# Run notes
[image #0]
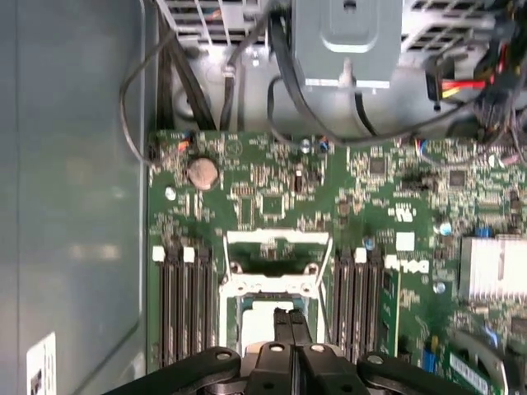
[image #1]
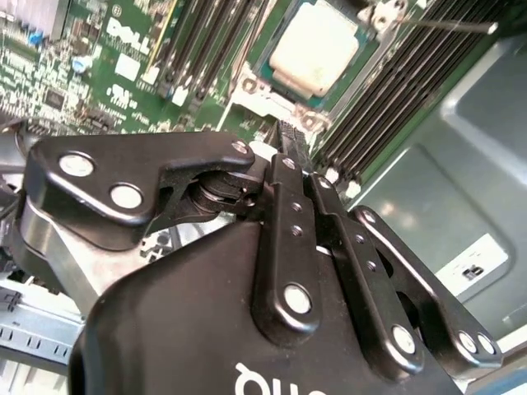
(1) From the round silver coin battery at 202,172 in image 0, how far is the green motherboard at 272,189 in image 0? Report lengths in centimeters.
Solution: 5.1 centimetres.
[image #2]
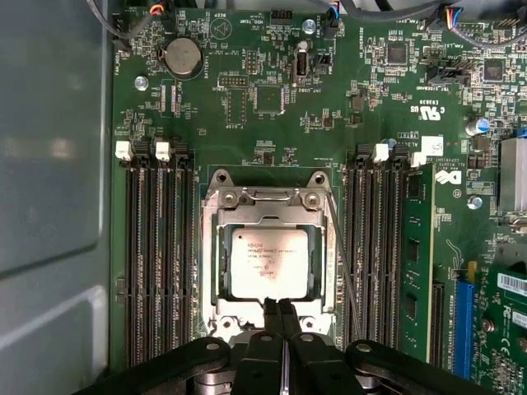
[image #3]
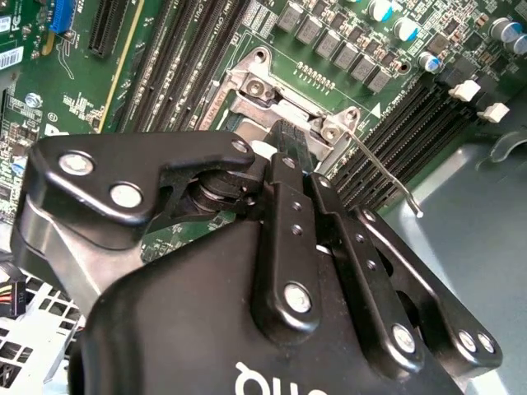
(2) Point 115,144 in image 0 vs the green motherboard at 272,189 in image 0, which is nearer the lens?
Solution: Point 115,144 in image 0.
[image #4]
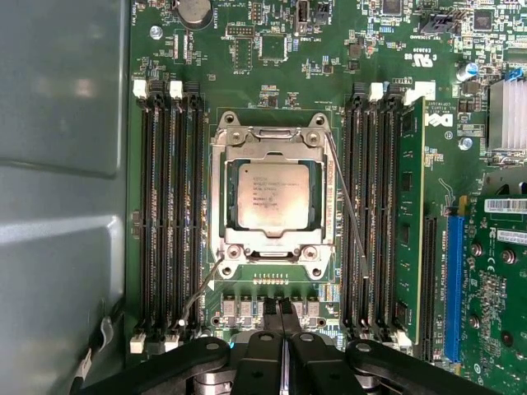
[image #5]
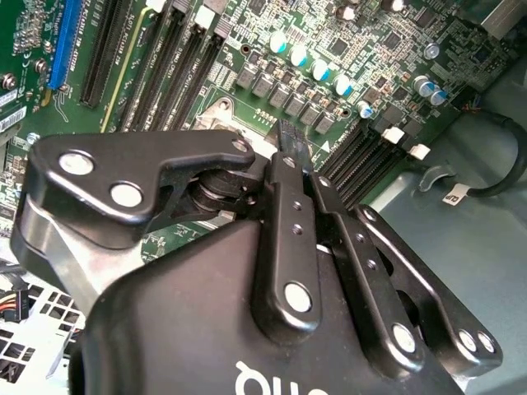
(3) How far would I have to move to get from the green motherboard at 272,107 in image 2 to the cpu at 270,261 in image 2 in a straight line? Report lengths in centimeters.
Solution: 8.8 centimetres.
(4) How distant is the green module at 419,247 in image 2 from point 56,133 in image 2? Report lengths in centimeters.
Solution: 18.2 centimetres.
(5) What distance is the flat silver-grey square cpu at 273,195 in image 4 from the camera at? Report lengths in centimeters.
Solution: 19.7 centimetres.
